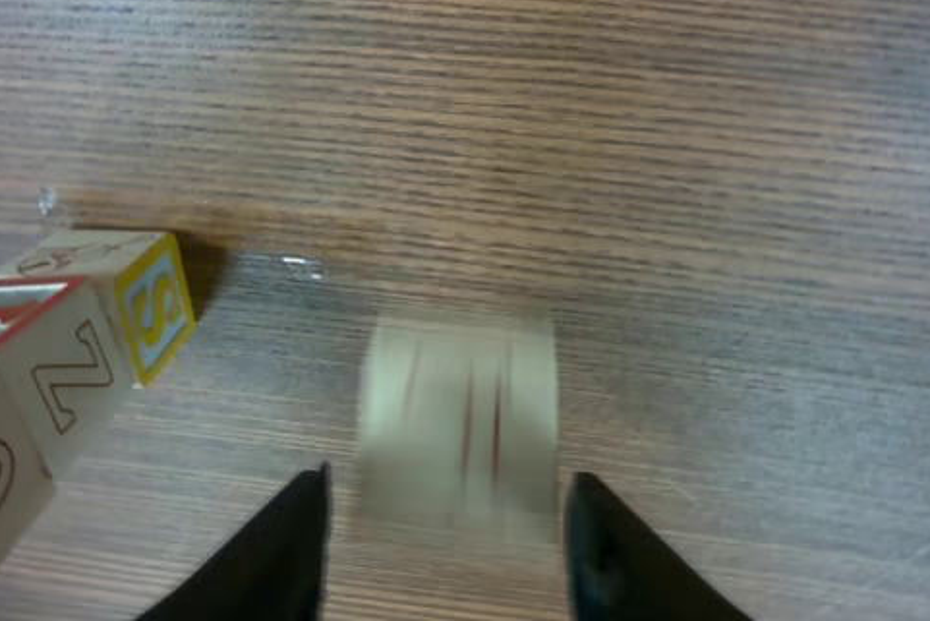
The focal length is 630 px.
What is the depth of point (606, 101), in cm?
13.9
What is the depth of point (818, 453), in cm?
17.6
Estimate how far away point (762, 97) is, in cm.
13.5
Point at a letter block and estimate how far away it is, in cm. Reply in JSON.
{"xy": [130, 264], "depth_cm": 14.4}
